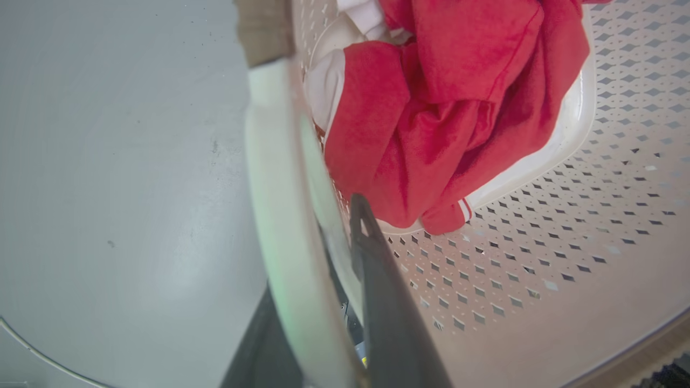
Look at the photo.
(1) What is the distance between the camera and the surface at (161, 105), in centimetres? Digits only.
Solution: 41.6
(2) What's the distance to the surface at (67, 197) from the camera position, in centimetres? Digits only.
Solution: 42.3
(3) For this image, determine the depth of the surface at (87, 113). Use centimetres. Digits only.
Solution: 39.6
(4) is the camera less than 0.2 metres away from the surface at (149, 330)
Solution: No.
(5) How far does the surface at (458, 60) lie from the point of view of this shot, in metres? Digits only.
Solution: 0.156
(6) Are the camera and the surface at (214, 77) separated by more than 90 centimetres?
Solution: No.
